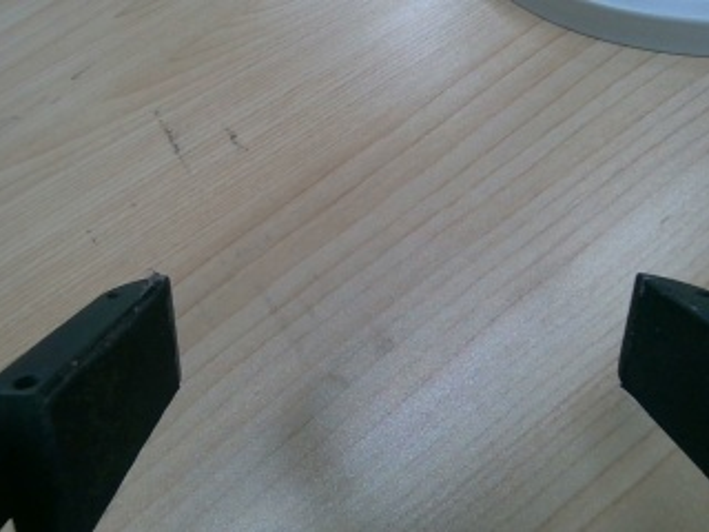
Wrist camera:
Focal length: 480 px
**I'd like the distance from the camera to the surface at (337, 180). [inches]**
6.6 in

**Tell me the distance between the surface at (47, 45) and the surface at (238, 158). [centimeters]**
14.6 cm

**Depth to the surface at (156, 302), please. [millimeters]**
86 mm

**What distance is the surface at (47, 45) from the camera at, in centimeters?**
24.0 cm

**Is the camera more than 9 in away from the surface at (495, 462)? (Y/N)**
N

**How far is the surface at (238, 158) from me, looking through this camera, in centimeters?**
18.1 cm

